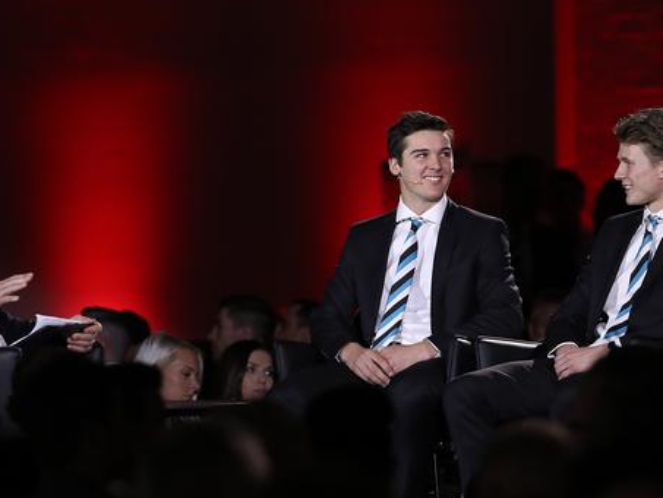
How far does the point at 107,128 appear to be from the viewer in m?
16.7

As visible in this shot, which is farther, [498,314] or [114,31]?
[114,31]

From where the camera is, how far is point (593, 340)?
1044cm

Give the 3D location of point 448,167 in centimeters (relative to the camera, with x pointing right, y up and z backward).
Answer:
(40, 28, -1118)

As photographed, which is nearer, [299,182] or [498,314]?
[498,314]

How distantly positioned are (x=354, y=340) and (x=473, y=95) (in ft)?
20.5

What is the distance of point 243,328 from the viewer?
15230mm

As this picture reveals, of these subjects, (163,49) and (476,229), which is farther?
(163,49)

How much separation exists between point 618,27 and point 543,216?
1.71 meters

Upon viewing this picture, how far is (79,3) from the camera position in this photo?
16.5 m

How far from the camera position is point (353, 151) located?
1705cm

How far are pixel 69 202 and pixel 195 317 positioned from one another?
35.7 inches

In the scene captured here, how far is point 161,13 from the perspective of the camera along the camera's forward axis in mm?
16696

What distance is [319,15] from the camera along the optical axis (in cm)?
1699

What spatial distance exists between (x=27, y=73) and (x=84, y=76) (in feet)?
1.12

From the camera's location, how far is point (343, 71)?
672 inches

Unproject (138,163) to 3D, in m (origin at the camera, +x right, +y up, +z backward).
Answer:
(-0.99, 0.44, -16.73)

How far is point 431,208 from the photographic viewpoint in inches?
440

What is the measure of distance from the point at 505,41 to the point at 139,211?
215 centimetres

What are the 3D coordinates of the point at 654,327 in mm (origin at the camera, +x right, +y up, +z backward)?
(971, -235, -9784)

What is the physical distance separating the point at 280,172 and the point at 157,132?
27.0 inches
